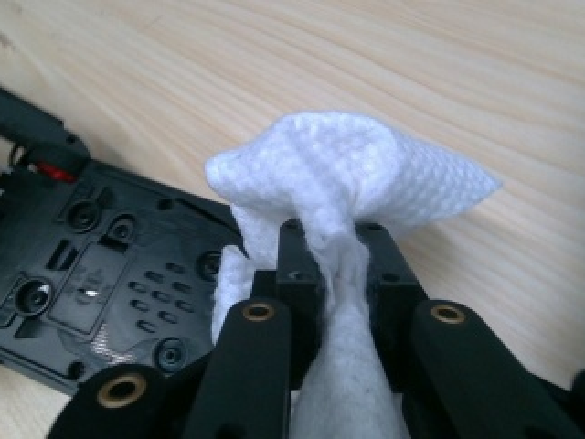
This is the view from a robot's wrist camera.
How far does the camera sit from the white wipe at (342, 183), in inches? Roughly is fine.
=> 3
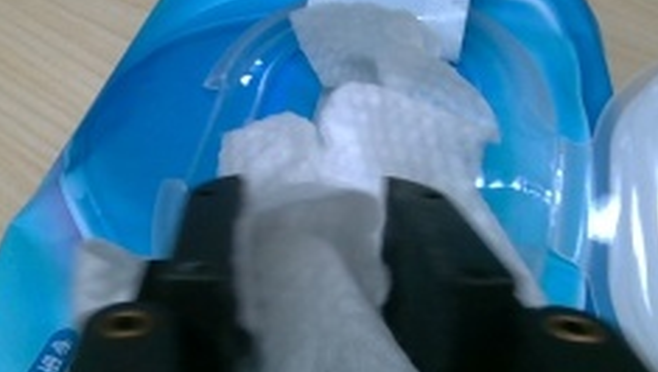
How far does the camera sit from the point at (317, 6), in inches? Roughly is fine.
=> 6
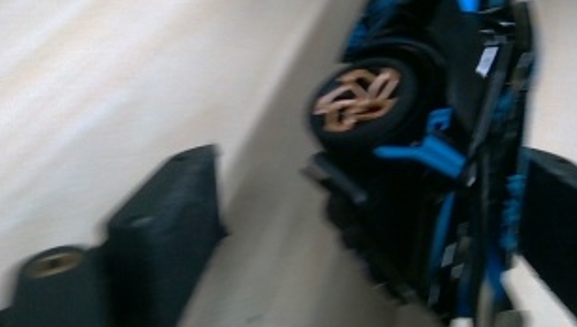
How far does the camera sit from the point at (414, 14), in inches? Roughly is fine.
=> 3
